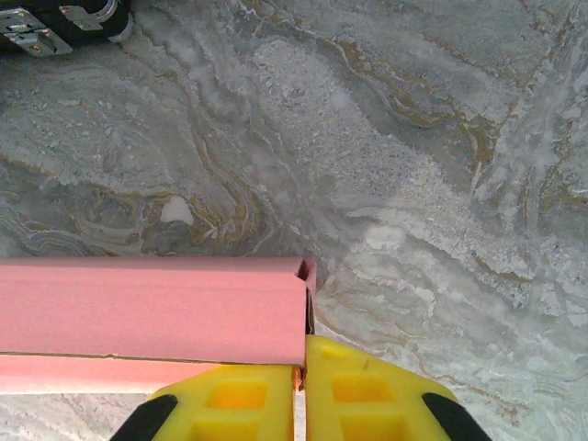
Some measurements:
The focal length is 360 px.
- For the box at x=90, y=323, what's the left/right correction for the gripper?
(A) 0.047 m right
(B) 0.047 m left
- B
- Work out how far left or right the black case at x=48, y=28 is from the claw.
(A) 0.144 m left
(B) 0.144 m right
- A
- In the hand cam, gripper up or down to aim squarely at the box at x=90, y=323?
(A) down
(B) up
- B
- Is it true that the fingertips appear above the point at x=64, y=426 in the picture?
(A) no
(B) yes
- B
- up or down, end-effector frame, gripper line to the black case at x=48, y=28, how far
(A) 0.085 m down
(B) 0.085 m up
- B
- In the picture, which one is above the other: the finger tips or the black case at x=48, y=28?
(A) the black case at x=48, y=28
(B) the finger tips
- A
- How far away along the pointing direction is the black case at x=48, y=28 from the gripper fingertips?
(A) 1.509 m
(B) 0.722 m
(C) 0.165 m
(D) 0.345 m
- C
